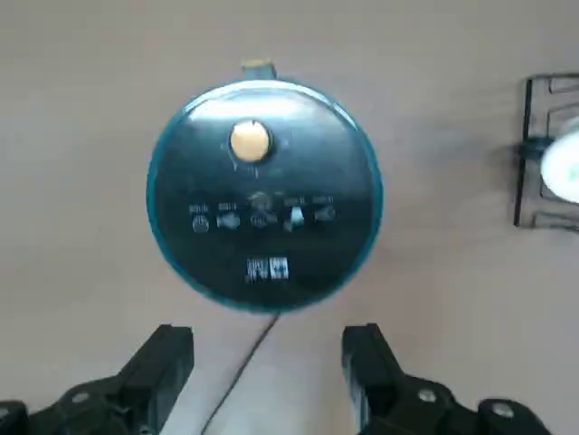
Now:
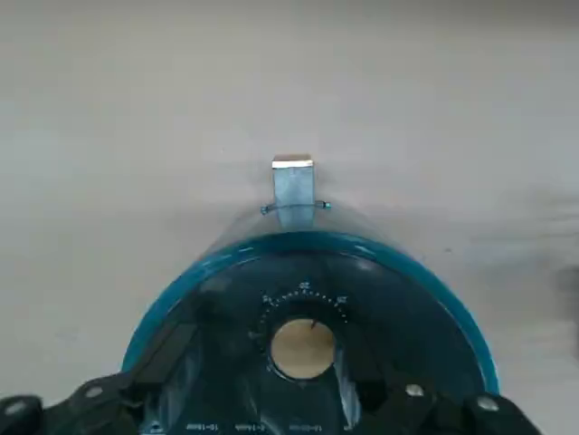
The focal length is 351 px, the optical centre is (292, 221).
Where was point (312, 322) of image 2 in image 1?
[252, 121]
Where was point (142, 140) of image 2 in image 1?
[147, 70]
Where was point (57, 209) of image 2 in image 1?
[87, 134]
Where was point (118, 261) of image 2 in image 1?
[138, 171]
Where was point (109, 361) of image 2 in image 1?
[140, 251]
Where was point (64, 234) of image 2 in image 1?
[95, 153]
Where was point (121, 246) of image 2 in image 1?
[139, 159]
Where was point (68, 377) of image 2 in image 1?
[110, 266]
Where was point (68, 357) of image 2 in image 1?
[108, 251]
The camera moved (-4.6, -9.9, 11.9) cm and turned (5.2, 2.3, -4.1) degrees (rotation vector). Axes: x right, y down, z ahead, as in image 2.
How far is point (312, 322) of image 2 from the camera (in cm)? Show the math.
In image 1: (252, 121)
Lens distortion: small
Without the rotation = (252, 121) rotated by (-5.2, -2.3, 4.1) degrees = (245, 151)
Parallax in y = 151 − 322 = -171 px
Pixels from centre = 151 − 221 = -70 px
Depth = (focal length × move down − pixels from centre × move ahead) / parallax = (351 × (-9.9) − (-70) × 11.9) / (-171) = (-3474.9 − (-833)) / (-171) = -2641.9 / (-171) = 15.4 cm
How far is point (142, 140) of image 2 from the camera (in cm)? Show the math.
In image 1: (147, 70)
Lens distortion: small
Without the rotation = (147, 70) rotated by (-5.2, -2.3, 4.1) degrees = (146, 94)
Parallax in y = 94 − 140 = -46 px
Pixels from centre = 94 − 221 = -127 px
Depth = (focal length × move down − pixels from centre × move ahead) / parallax = (351 × (-9.9) − (-127) × 11.9) / (-46) = (-3474.9 − (-1511.3)) / (-46) = -1963.6 / (-46) = 42.7 cm
